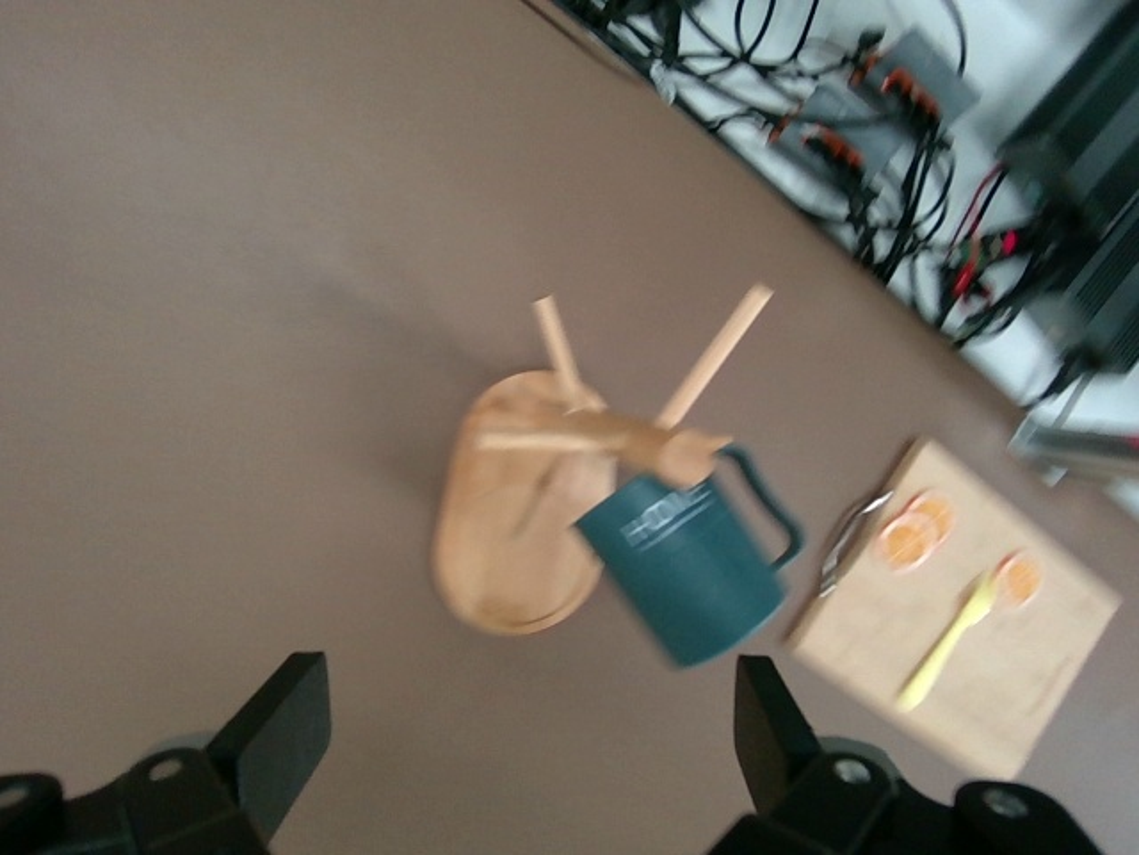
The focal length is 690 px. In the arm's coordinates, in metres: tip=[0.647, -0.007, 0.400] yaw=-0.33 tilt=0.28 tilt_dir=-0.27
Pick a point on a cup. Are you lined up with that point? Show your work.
Cup: at (678, 551)
Going straight down, the gripper lands at: (425, 480)
Error right in the image ≈ 0.107 m
Error up in the image ≈ -0.009 m
Image right, in the arm's axes = (cos(yaw), sin(yaw)) = (cos(-0.33), sin(-0.33)) = (0.946, -0.324)
Image up, in the arm's axes = (-sin(yaw), cos(yaw)) = (0.324, 0.946)
Move = error right × image right + error up × image up = 0.107 × (0.946, -0.324) + (-0.009) × (0.324, 0.946) = (0.098, -0.043) m
Target = tip + move = (0.647, -0.007) + (0.098, -0.043) = (0.745, -0.050) m
Distance to move = √(0.098² + (-0.043)²) = 0.107 m
Lined up (within 0.02 m)? 0.107 ≥ 0.02, so no
